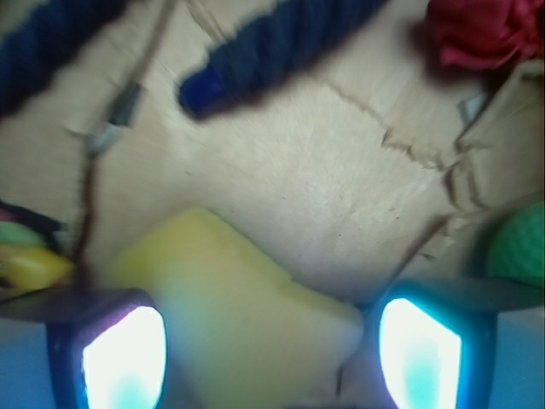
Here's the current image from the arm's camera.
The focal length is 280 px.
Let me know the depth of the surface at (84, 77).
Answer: 9.9 centimeters
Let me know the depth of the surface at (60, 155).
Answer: 10.0 centimeters
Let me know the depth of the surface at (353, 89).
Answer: 9.8 centimeters
